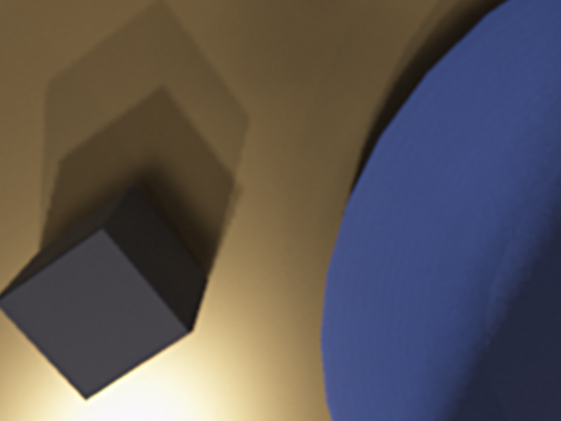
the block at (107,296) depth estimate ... 20 centimeters
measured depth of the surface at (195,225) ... 23 centimeters
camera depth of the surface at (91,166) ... 23 centimeters
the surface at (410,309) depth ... 23 centimeters
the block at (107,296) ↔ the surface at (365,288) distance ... 7 centimeters
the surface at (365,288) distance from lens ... 22 centimeters
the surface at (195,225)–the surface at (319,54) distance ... 6 centimeters
